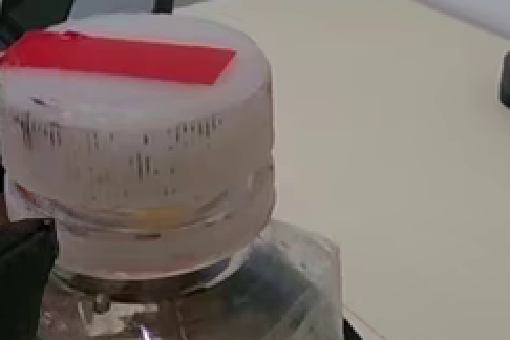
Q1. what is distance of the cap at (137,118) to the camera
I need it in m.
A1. That's 0.104 metres.

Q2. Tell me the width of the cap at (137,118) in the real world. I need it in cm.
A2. Best guess: 3.9 centimetres.

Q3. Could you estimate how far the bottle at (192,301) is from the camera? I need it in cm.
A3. Around 11.8 centimetres.

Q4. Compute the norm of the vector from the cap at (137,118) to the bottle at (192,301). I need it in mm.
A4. Around 29 millimetres.

